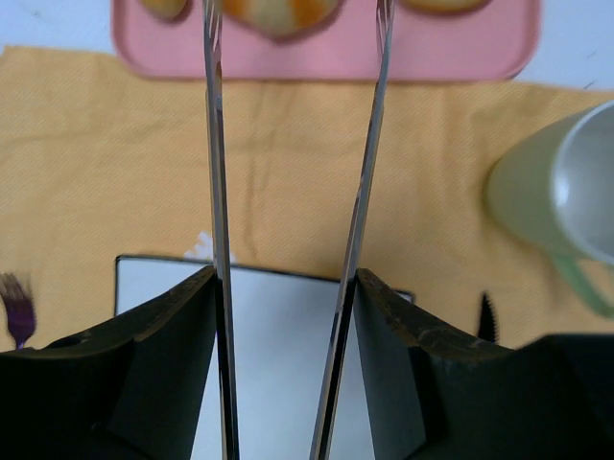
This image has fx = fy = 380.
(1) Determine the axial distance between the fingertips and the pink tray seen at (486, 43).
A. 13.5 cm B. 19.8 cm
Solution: B
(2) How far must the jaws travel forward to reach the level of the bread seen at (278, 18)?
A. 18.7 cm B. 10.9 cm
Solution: A
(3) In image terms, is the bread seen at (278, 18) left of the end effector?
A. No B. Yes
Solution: B
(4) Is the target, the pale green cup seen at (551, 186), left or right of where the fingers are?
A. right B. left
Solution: A
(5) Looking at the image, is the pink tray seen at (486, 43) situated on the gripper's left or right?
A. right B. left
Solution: A
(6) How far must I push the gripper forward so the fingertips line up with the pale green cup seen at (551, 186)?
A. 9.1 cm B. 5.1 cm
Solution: B
